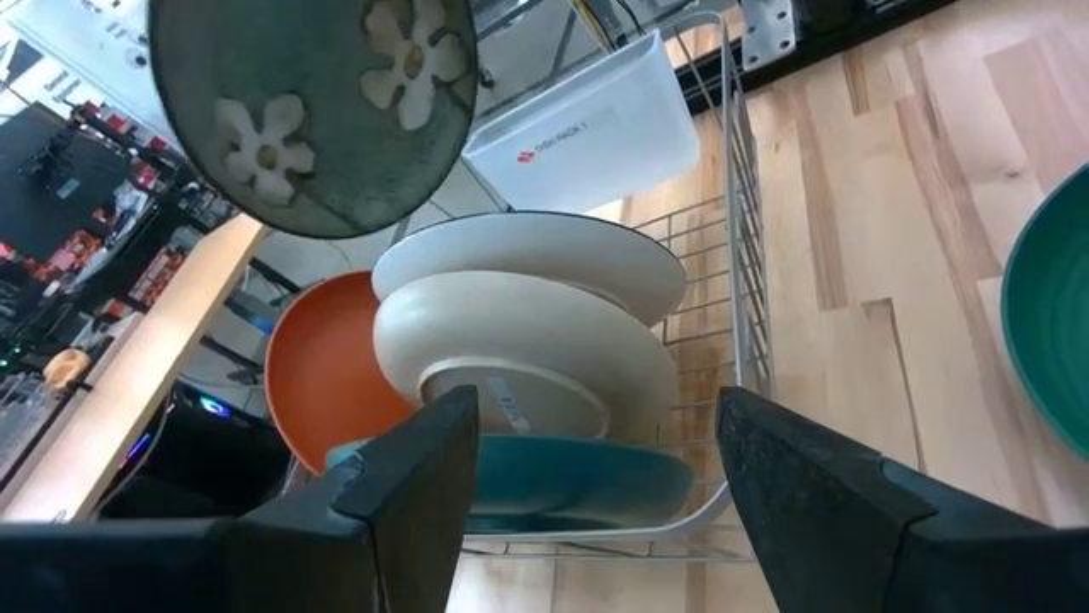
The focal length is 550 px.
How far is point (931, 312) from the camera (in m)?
0.328
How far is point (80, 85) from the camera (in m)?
3.849
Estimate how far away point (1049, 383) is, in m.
0.273
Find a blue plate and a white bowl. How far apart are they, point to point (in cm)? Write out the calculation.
Blue plate: pixel (557, 484), depth ≈ 22.6 cm
White bowl: pixel (507, 332), depth ≈ 28.3 cm
Gap in the image plane ≈ 6.5 cm
Depth gap = 28.3 − 22.6 = 5.7 cm
Distance = √(gap in the image plane² + depth gap²) = √(6.5² + 5.7²) = 8.6 cm
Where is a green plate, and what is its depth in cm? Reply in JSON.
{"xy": [1045, 283], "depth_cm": 29.8}
